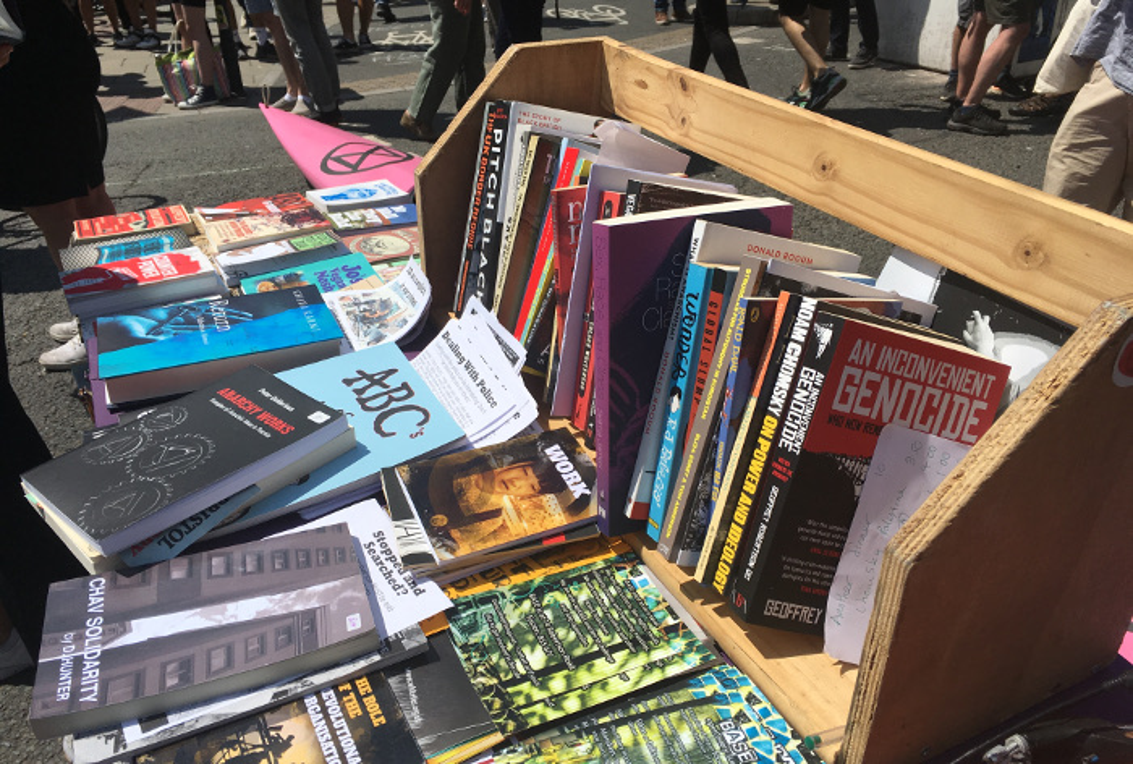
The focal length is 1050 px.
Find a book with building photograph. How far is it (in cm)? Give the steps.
Position in the image: (198, 628)
Endpoints: (36, 677), (363, 580)
Size in the image = √((363 − 36)² + (677 − 580)²) = 341 px
Physical size ≈ 22.6 cm
Depth = focal length × physical size / size in the image = 1050 × 22.6 / 341 = 69.6 cm
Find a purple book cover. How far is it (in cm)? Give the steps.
Position in the image: (643, 326)
Endpoints: (604, 533), (685, 209)
Size in the image = √((685 − 604)² + (533 − 209)²) = 334 px
Physical size ≈ 23.9 cm
Depth = focal length × physical size / size in the image = 1050 × 23.9 / 334 = 75.1 cm
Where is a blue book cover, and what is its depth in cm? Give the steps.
Position in the image: (678, 389)
Endpoints: (653, 538), (701, 266)
Size in the image = √((701 − 653)² + (538 − 266)²) = 276 px
Physical size ≈ 19.4 cm
Depth = focal length × physical size / size in the image = 1050 × 19.4 / 276 = 73.8 cm
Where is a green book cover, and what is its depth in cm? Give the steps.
Position in the image: (570, 641)
Endpoints: (463, 661), (687, 625)
Size in the image = √((687 − 463)² + (661 − 625)²) = 227 px
Physical size ≈ 15.4 cm
Depth = focal length × physical size / size in the image = 1050 × 15.4 / 227 = 71.2 cm
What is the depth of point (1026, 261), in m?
0.645
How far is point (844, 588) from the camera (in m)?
0.663
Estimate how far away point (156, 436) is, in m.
0.825
